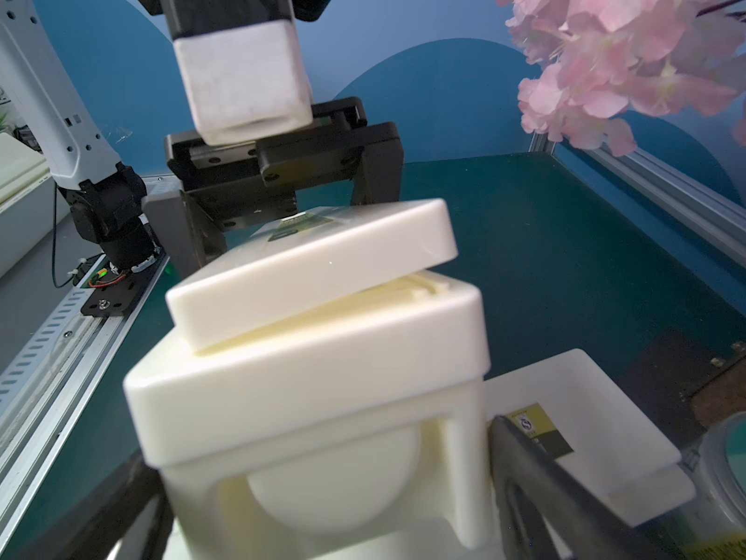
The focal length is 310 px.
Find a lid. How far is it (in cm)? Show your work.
Location: (315, 272)
Endpoints: (170, 310), (447, 210)
Size in the image = sqrt((447 - 170)^2 + (310 - 210)^2) = 294 px
Physical size ≈ 6.3 cm
Distance from the camera = focal length * physical size / size in the image = 310 * 6.3 / 294 = 6.6 cm
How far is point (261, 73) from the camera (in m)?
0.080
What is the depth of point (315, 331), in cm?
6.6
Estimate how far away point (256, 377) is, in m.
0.064
